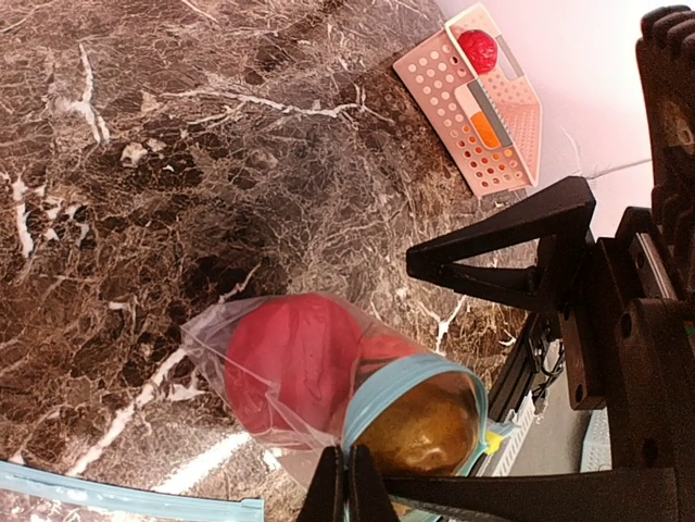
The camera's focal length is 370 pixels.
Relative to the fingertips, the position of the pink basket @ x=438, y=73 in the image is higher.
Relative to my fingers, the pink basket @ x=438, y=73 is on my right.
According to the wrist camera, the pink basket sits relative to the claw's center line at 12.7 cm up.
